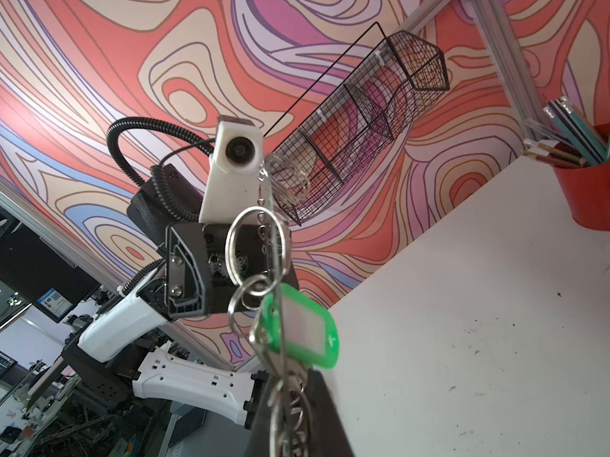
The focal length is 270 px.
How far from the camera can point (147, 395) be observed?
419 millimetres

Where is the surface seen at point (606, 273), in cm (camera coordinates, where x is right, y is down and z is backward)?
(40.8, 5.7, -39.2)

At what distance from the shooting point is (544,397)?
0.342 m

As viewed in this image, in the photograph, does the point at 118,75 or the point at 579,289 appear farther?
the point at 118,75

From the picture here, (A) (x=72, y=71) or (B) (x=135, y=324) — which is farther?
(A) (x=72, y=71)

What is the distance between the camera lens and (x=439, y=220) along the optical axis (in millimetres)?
689

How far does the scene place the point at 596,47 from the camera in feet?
1.616

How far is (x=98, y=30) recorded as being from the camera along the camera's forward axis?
1.688 feet

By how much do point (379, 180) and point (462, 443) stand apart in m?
0.502

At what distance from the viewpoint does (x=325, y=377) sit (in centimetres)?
57.7

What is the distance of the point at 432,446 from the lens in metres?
0.377

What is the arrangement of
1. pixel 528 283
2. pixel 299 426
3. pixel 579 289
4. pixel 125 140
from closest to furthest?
1. pixel 299 426
2. pixel 579 289
3. pixel 528 283
4. pixel 125 140

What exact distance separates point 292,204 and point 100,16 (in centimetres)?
51.3

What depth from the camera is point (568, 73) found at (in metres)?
0.556

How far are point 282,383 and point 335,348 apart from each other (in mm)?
35

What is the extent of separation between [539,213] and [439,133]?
10.39 inches

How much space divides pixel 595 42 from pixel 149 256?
3.212 feet

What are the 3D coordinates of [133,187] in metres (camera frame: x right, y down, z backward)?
(-0.407, -0.090, -0.619)

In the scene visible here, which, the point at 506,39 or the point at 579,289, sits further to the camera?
the point at 506,39

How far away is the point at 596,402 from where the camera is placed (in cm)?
31.3

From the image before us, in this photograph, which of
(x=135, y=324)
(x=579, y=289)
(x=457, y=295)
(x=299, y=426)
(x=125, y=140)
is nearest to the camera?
(x=299, y=426)

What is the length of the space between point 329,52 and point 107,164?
1.786 feet

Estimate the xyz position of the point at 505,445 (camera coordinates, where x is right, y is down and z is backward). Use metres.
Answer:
(0.239, 0.243, -0.333)
